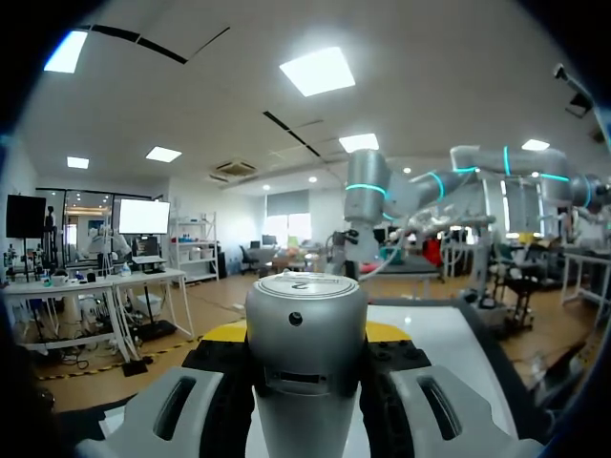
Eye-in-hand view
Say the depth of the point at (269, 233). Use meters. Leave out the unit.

5.918

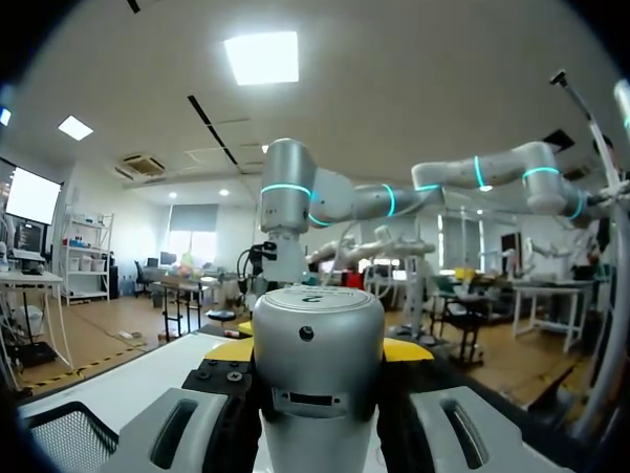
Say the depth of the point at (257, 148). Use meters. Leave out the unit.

3.000

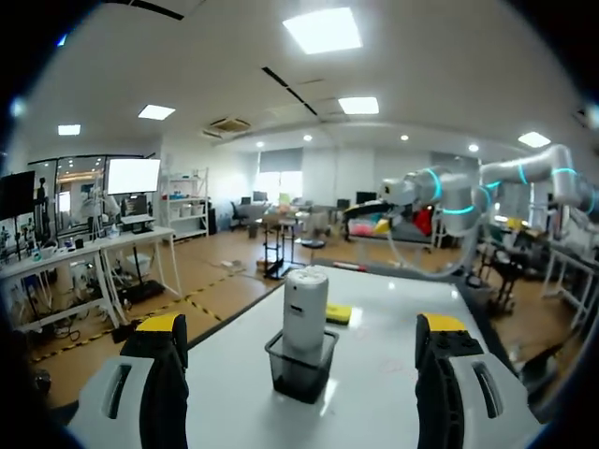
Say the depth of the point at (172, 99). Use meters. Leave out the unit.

2.051

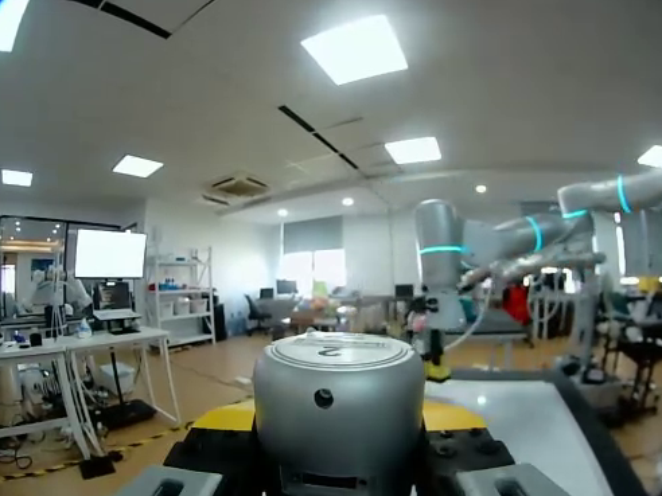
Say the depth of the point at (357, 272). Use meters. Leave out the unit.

5.424

